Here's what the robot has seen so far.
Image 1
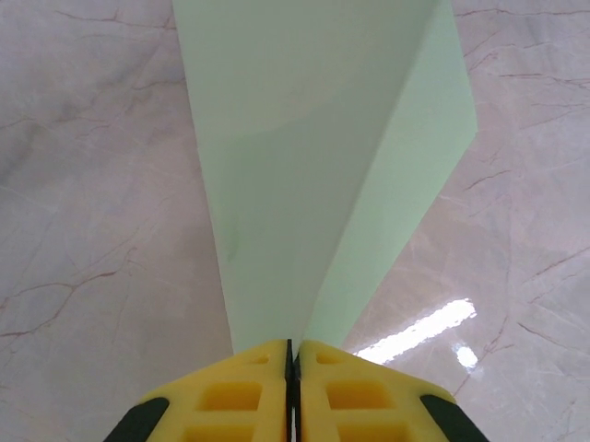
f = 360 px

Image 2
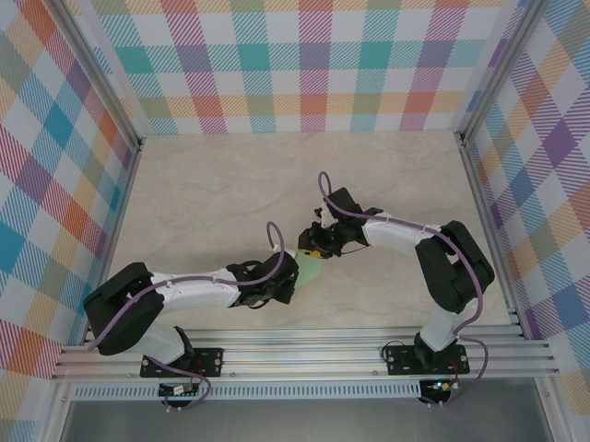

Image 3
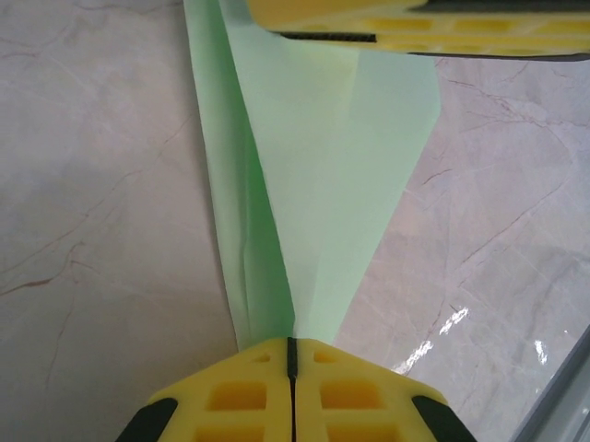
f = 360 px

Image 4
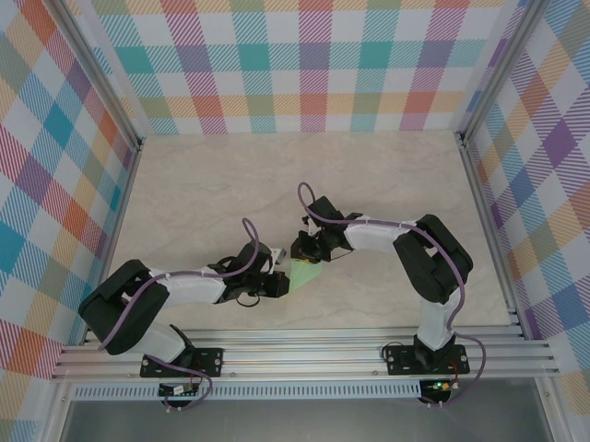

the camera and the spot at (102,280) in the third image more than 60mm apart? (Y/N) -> Y.
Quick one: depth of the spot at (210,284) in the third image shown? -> 88mm.
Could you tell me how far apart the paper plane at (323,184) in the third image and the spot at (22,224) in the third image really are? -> 72mm.
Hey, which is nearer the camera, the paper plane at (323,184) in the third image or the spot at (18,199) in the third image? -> The spot at (18,199) in the third image.
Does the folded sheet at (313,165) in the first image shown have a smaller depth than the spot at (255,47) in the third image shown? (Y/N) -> N.
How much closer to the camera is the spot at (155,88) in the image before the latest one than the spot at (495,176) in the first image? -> 45mm.
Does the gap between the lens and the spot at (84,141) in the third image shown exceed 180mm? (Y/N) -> N.
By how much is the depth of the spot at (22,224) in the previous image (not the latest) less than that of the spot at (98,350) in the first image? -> 35mm.
